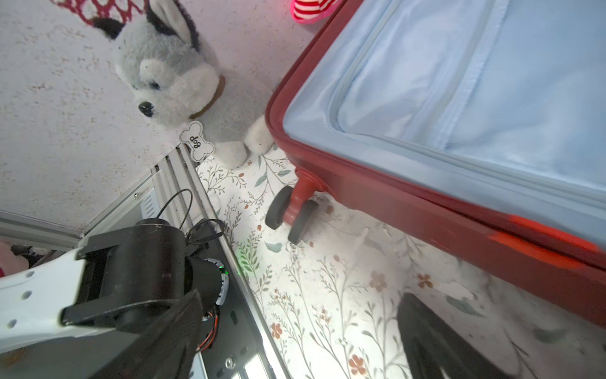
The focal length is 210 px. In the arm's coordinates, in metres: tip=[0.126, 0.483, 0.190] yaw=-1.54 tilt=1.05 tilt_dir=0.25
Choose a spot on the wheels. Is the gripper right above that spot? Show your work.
Wheels: pixel (291, 213)
Going straight down, the gripper lands at: (358, 318)
Offset right in the image ≈ -0.058 m
Offset up in the image ≈ 0.101 m
Image right, in the arm's axes = (cos(yaw), sin(yaw)) = (cos(-1.54), sin(-1.54)) = (0.031, -1.000)
Image up, in the arm's axes = (-sin(yaw), cos(yaw)) = (1.000, 0.031)
Move = offset right × image right + offset up × image up = -0.058 × (0.031, -1.000) + 0.101 × (1.000, 0.031) = (0.099, 0.061) m
Target = tip + move = (0.126, 0.483) + (0.099, 0.061) = (0.225, 0.544) m
Distance to move = √(0.099² + 0.061²) = 0.116 m
Lined up (within 0.02 m)? 0.116 ≥ 0.02, so no
